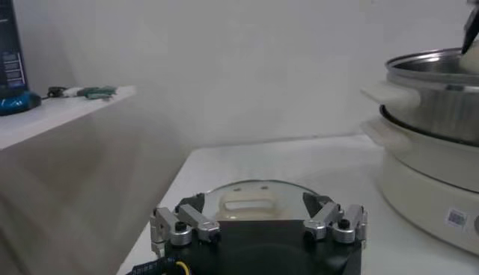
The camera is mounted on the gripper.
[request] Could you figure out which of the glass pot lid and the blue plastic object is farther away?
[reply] The blue plastic object.
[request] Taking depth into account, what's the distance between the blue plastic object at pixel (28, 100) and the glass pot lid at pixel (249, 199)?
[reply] 419 mm.
